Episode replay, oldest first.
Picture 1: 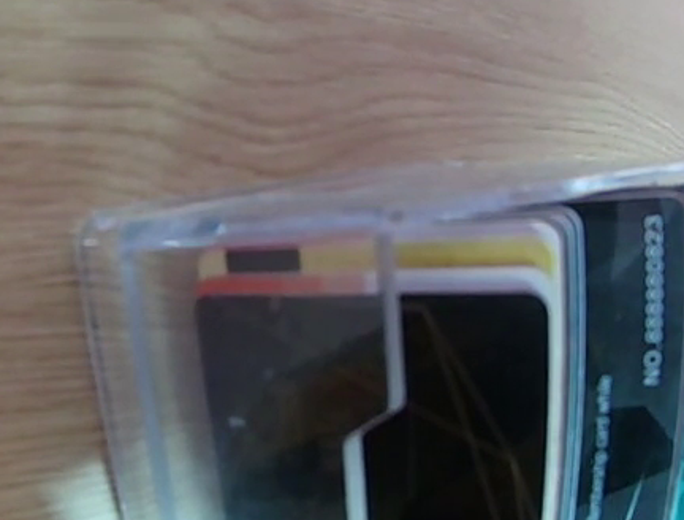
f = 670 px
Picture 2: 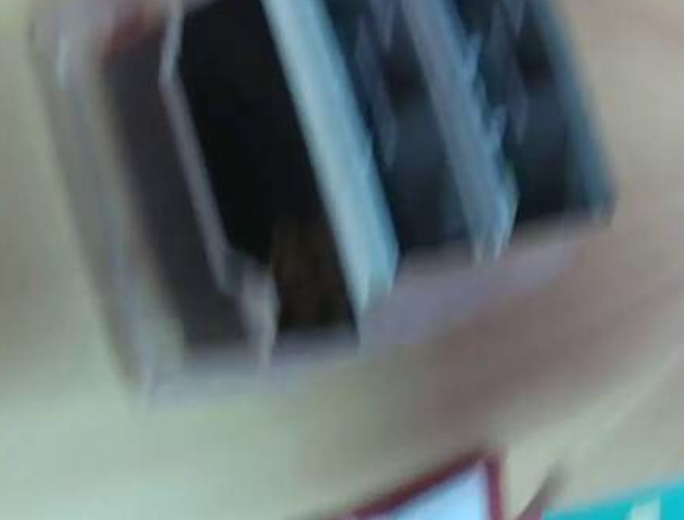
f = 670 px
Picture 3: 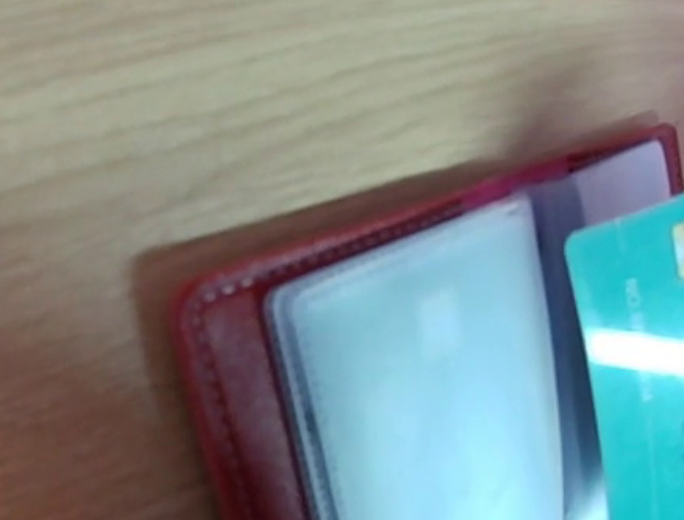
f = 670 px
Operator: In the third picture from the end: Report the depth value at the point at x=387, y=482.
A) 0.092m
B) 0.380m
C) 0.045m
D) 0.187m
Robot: A
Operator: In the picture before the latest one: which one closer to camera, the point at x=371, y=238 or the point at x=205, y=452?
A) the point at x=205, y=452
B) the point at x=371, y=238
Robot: B
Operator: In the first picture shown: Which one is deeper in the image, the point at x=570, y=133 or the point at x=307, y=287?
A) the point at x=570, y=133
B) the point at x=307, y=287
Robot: A
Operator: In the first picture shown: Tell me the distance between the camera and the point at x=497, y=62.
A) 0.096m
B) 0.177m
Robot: B
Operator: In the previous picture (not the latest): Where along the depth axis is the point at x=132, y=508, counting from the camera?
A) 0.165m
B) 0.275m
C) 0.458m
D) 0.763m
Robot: A
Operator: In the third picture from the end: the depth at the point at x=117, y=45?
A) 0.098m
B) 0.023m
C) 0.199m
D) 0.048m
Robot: A
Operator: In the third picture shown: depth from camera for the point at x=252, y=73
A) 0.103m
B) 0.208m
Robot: A
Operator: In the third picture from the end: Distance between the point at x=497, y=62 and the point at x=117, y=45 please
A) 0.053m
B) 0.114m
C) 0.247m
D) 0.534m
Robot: B
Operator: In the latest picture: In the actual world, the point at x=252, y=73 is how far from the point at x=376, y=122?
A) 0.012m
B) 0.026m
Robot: B
